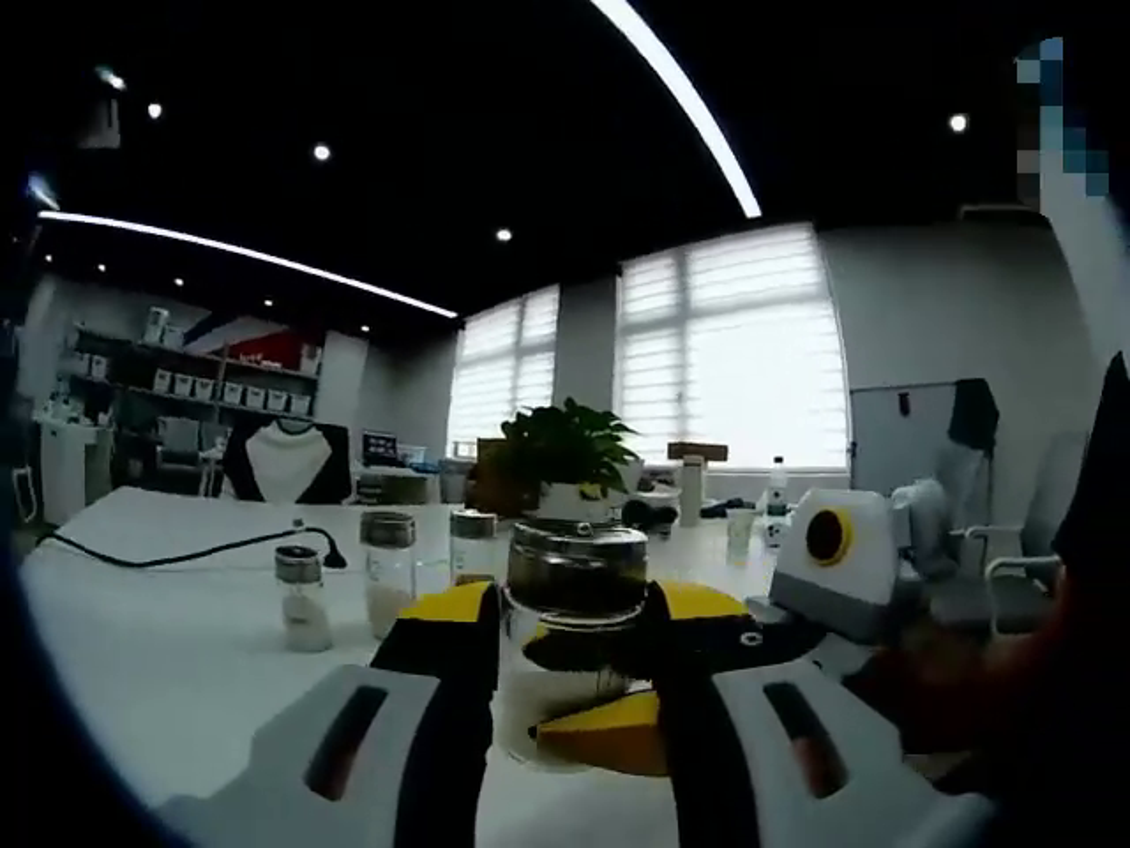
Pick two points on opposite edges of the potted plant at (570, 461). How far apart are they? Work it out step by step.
True span ≈ 38.9 cm
Edge pixels: (503, 434), (626, 485)
Span in pixels = √((626 − 503)² + (485 − 434)²) = 133 px
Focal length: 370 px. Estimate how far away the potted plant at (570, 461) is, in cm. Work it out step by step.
Depth = focal length × true span / span in pixels = 370 × 38.9 / 133 = 108.2 cm
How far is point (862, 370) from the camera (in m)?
1.764
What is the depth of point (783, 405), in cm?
213.3
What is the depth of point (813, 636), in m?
0.119
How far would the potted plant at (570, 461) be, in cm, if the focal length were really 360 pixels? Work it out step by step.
Depth = focal length × true span / span in pixels = 360 × 38.9 / 133 = 105.3 cm
